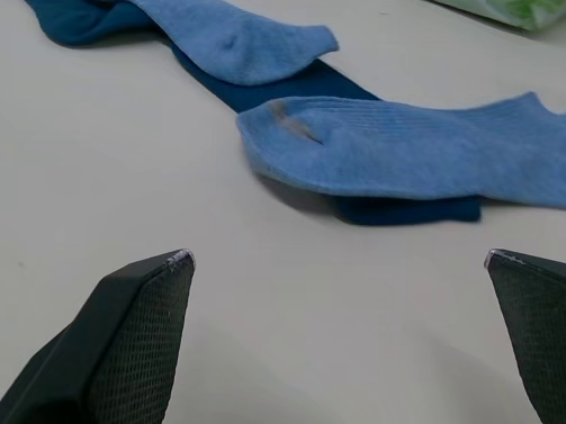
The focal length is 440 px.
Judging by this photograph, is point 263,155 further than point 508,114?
No

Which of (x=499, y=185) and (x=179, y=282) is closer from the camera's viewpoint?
(x=179, y=282)

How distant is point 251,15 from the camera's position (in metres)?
0.274

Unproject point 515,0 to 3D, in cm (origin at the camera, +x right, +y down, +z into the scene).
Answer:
(19.3, -17.5, 35.3)

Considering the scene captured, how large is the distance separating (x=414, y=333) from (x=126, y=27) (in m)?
0.241

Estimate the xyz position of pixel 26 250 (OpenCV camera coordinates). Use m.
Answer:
(-0.085, 0.013, 0.149)

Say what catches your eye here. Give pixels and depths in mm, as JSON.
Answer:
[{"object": "light blue socks", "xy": [441, 152], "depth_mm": 202}]

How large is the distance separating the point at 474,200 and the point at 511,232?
0.020 meters

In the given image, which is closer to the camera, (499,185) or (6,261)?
(6,261)

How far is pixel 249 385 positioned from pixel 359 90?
0.612ft

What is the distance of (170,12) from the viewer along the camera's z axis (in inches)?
10.86

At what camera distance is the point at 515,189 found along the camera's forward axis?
0.198m

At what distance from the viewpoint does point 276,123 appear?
8.11 inches

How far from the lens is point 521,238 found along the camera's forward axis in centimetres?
18.2

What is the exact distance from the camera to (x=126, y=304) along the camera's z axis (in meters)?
0.070

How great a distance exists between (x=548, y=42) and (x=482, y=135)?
0.721ft

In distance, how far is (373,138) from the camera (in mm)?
202

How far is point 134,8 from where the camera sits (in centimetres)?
27.5
